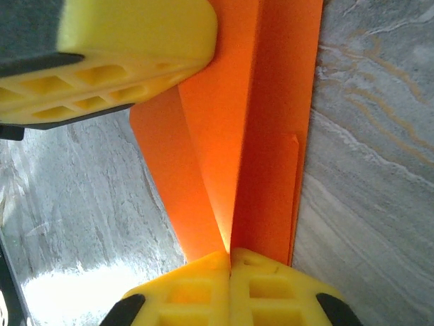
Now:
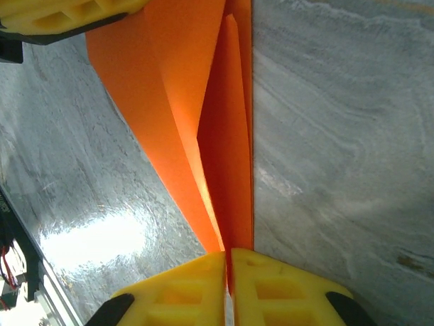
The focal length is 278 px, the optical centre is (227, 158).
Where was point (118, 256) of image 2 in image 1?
out of view
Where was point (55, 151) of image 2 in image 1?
[71, 212]
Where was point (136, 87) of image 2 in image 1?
[179, 179]
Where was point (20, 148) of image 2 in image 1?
[31, 197]
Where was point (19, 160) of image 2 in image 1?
[27, 208]
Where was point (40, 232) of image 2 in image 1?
[33, 289]
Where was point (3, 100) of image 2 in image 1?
[24, 146]
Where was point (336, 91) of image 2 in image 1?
[409, 249]
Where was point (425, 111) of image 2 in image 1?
out of view
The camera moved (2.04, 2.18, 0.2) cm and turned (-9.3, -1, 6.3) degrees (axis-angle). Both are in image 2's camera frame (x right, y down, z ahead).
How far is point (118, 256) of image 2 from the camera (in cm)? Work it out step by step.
Match in image 1: out of view, so can't triangulate
Depth by eye ≈ 15.3 cm
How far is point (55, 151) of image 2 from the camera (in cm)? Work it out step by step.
Match in image 1: (71, 212)
Lens distortion: small
Corrected for the turn = (71, 212) rotated by (9.3, 1, -6.3) degrees = (85, 182)
Parallax in y = 182 - 151 = 31 px
Pixels from centre = 182 - 158 = 24 px
Depth = (focal length * move down - pixels from centre * move ahead) / parallax = (278 * 2.18 - 24 * 0.2) / 31 = (606.04 - 4.8) / 31 = 601.24 / 31 = 19.4 cm
